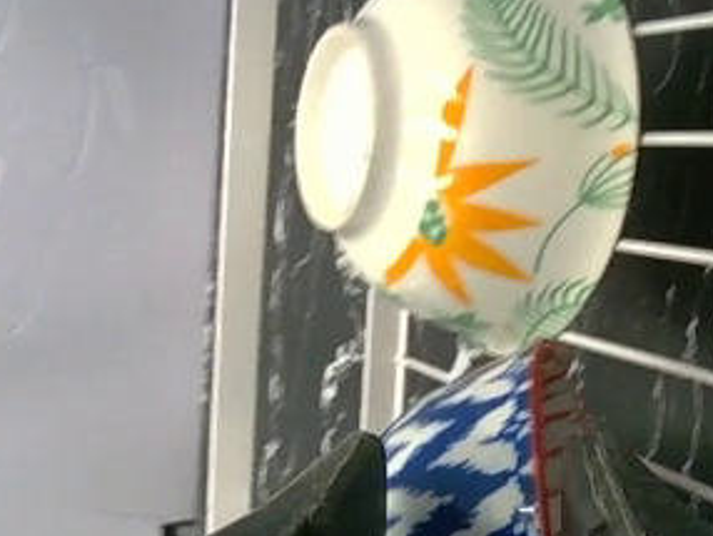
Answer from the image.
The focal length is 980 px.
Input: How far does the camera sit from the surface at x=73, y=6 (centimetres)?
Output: I'd estimate 72.9 centimetres.
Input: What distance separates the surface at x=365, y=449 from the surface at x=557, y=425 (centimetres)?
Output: Straight line: 3.2 centimetres.
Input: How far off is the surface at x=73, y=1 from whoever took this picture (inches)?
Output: 28.7 inches, roughly.
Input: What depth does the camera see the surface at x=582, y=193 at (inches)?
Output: It's about 9.3 inches away.
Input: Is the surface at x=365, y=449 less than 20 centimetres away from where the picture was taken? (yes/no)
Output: Yes.
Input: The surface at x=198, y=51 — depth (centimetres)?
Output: 76.3 centimetres or so.
